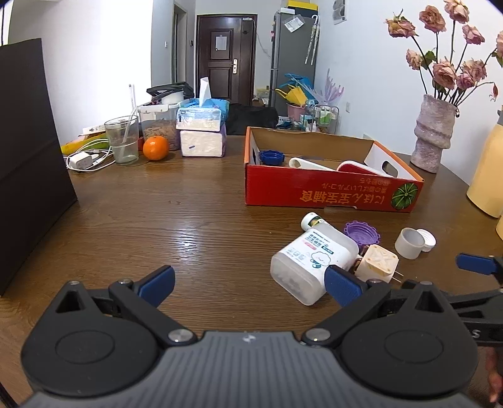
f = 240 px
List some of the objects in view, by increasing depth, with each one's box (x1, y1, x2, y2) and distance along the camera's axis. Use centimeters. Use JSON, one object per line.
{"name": "small white bottle", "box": [270, 212, 359, 305], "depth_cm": 21.9}
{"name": "purple plastic lid", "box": [344, 221, 380, 250], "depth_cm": 30.6}
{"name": "red cardboard box", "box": [244, 127, 424, 212], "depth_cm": 35.3}
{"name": "clear glass cup", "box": [104, 115, 139, 164], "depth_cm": 45.9}
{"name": "white charger", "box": [69, 151, 93, 170], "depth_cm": 46.3}
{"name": "orange fruit", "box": [142, 136, 169, 160], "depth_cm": 49.6}
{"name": "blue plastic lid", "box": [259, 150, 285, 166], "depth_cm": 49.7}
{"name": "gray flower vase", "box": [411, 94, 457, 173], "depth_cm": 51.5}
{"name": "clear plastic box", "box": [138, 103, 180, 151], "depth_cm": 52.4}

